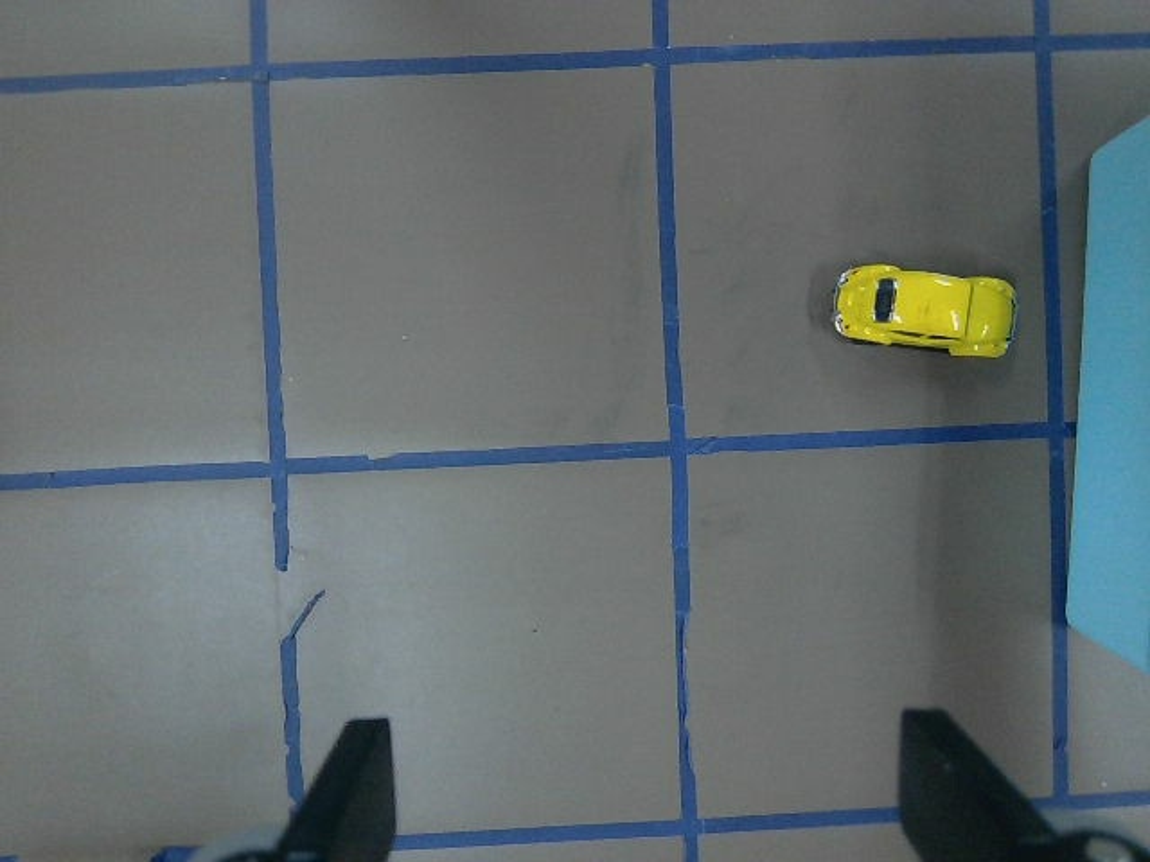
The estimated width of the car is 4.3 centimetres.
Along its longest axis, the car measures 10.3 centimetres.
